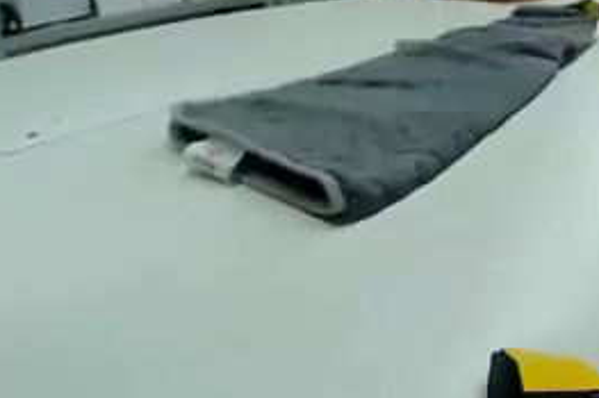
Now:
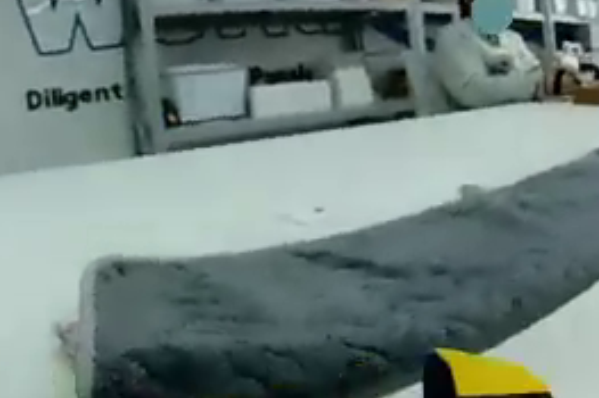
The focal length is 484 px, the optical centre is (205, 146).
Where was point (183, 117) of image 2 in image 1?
[25, 22]
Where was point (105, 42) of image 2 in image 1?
out of view
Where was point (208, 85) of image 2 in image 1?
out of view
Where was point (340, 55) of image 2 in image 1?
out of view
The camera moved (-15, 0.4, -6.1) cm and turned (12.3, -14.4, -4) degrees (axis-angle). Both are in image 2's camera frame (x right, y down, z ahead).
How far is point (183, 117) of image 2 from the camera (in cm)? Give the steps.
In image 1: (25, 22)
Lens distortion: too large to triangulate
Depth by eye ≈ 236.9 cm
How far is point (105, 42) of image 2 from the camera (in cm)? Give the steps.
In image 1: out of view, so can't triangulate
Depth by eye ≈ 259.7 cm
